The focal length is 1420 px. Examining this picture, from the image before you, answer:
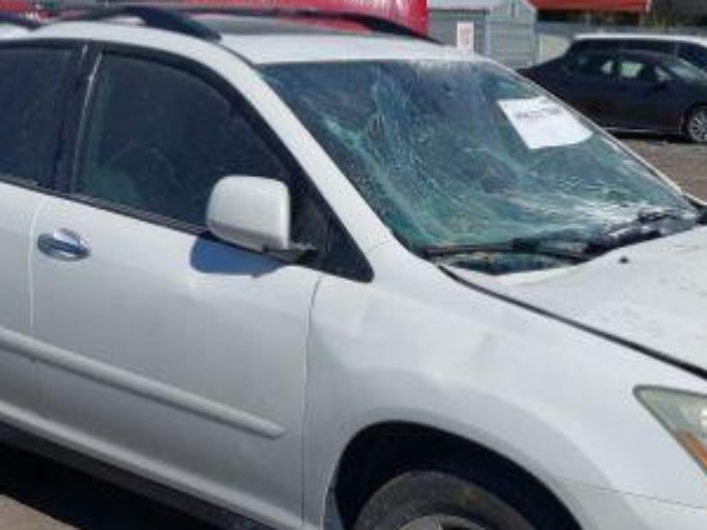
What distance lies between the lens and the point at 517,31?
84.2 feet

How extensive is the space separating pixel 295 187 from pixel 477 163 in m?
0.64

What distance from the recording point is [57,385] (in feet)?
14.3

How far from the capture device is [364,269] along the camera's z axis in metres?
3.61

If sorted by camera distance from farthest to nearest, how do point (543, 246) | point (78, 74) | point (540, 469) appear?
point (78, 74) → point (543, 246) → point (540, 469)

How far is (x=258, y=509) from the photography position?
386 cm

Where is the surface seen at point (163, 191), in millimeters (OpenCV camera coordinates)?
(-549, -210, 4167)

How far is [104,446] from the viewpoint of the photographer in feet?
14.1

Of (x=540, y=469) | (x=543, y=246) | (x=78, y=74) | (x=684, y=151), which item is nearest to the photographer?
(x=540, y=469)

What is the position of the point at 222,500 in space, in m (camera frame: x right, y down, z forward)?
(-0.37, 0.66, 3.96)

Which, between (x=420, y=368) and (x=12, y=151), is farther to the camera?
(x=12, y=151)

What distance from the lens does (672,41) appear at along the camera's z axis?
23.5m

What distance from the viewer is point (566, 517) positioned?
125 inches

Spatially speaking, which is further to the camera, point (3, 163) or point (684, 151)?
point (684, 151)

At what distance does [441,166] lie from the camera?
409 centimetres

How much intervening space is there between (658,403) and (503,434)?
0.36 m

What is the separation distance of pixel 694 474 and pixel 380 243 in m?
1.04

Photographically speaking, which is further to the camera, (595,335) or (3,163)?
(3,163)

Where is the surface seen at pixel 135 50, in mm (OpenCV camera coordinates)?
(-665, -652, 4425)

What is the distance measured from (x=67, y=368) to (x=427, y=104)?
135 cm

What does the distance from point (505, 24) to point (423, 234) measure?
21.9 metres

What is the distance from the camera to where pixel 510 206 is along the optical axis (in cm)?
405

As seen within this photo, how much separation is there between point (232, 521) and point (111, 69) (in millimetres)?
1469
